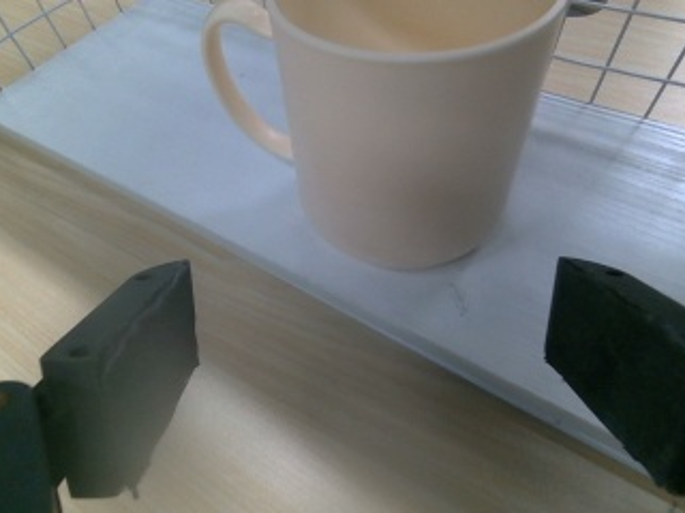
Q1. Can you tell me whether the mug at [414, 137] or the point at [480, 240] is closer to the camera?
A1. mug at [414, 137]

Q2. Tell me which of the point at [510, 259] and the point at [626, 402] sits nearer to the lens.
A2. point at [626, 402]

Q3. Guess how far the point at [210, 349] is from the lens. Answer in cm.
A3. 18.5

Q4. which is deeper the point at [662, 422] or the point at [332, 50]
A4. point at [332, 50]

